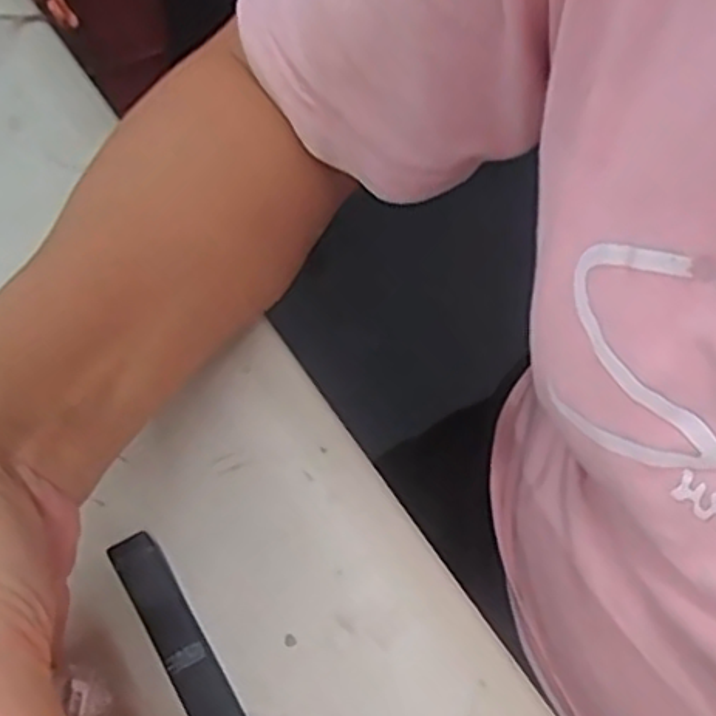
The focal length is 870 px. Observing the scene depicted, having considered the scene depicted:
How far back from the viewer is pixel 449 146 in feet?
1.097

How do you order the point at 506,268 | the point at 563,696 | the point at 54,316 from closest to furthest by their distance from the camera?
1. the point at 54,316
2. the point at 563,696
3. the point at 506,268

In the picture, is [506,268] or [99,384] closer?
[99,384]

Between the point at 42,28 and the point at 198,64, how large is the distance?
172 mm

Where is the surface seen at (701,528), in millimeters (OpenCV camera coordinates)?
(105, 52, 259)

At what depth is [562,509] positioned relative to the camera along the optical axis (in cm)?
38.9

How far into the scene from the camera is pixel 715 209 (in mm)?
226

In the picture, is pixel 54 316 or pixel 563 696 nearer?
pixel 54 316

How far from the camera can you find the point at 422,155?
0.337 meters

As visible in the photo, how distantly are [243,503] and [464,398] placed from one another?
0.252 metres

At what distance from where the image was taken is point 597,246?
255 millimetres

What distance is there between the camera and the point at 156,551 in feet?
0.957

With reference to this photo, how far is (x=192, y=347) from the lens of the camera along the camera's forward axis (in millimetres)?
319

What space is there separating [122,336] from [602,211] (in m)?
0.153

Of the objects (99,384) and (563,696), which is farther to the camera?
(563,696)

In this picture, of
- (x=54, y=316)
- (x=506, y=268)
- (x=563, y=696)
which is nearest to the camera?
(x=54, y=316)

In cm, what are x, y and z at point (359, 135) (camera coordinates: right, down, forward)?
(0.1, -7.7, 33.3)

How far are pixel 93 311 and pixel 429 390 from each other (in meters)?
0.280

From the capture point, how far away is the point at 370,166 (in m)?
0.346

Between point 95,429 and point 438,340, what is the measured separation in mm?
279

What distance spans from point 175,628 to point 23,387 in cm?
9.0

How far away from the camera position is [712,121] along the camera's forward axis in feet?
0.737

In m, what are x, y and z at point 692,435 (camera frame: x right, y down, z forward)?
(0.096, 0.023, 0.247)
